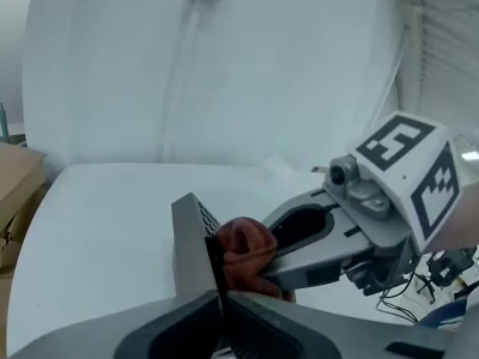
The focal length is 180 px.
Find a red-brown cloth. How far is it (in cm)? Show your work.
Pixel: (249, 245)
Endpoints: (224, 272), (273, 256)
Apparent span = √((273 - 224)² + (272 - 256)²) = 52 px
Real span ≈ 4.0 cm
Depth = focal length × real span / apparent span = 180 × 4.0 / 52 = 13.8 cm
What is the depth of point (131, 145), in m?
0.449
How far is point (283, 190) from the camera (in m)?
0.556
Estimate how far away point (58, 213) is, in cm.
25.1
